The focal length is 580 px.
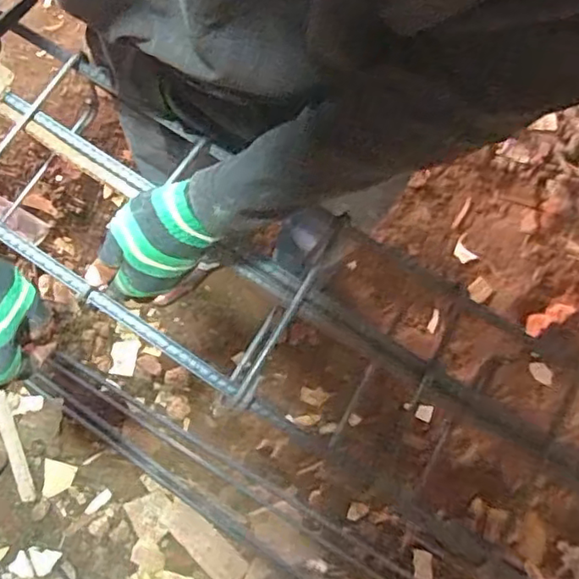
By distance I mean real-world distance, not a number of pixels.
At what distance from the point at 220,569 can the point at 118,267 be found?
982 millimetres

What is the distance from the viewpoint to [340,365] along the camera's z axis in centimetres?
141.7

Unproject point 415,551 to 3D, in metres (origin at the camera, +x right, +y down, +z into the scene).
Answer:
(0.226, 0.534, 1.391)

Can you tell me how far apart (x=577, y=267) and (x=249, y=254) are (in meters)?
1.160

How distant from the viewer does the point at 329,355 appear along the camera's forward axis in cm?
141.4

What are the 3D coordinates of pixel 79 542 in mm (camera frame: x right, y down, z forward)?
(-448, 527, 1203)

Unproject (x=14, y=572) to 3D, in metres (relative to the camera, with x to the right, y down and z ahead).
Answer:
(-0.575, 0.589, 1.164)

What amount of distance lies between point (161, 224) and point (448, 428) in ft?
3.642

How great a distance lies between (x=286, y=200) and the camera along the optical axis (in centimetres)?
43.1

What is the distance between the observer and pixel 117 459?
1233 mm

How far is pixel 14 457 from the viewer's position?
45.98 inches

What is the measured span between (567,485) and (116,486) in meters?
0.951

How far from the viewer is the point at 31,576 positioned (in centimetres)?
117.4

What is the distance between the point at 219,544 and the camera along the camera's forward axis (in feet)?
4.176

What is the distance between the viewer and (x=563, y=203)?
1.531 m

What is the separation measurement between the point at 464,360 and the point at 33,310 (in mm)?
1207

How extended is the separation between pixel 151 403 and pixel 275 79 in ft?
3.252

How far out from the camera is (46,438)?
3.893 ft
